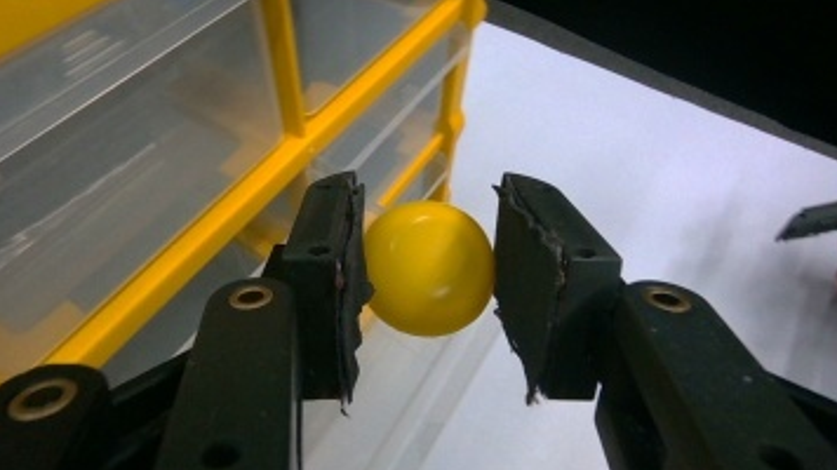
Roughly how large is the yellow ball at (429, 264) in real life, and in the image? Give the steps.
Actual span ≈ 2.4 cm
Endpoints: (429, 200), (429, 337)
Span in the image = 337 − 200 = 137 px
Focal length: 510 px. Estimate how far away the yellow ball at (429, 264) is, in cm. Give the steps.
Depth = focal length × actual span / span in the image = 510 × 2.4 / 137 = 8.9 cm
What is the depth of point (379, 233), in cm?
9.2
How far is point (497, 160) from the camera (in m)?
0.473
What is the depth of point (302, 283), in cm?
7.3
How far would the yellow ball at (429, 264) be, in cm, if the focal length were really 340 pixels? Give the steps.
Depth = focal length × actual span / span in the image = 340 × 2.4 / 137 = 6.0 cm
